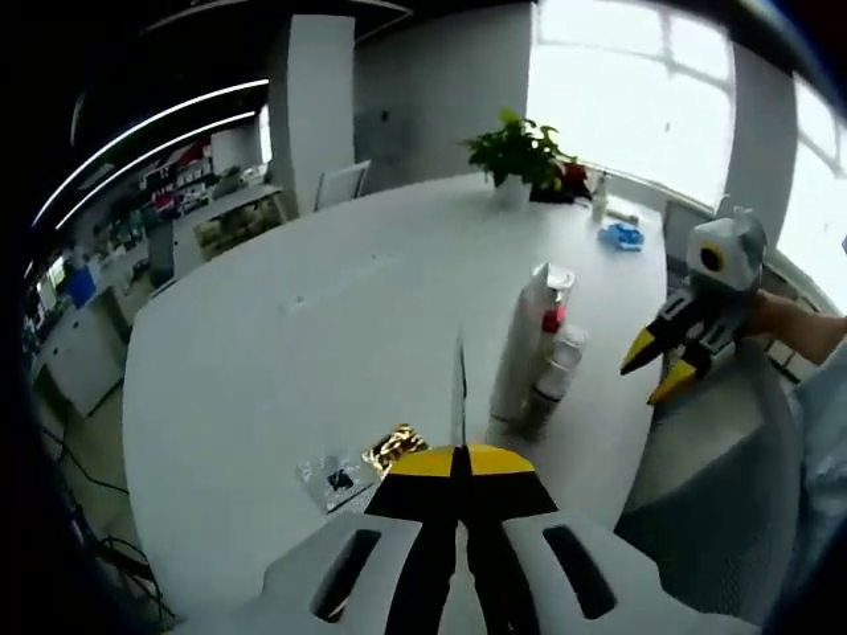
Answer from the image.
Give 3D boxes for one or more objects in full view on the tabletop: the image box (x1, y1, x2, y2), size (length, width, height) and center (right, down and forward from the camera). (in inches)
white bottle: [515, 324, 588, 438]; [2.3, 1.1, 4.7]; [4.7, 2.9, 9.5] in

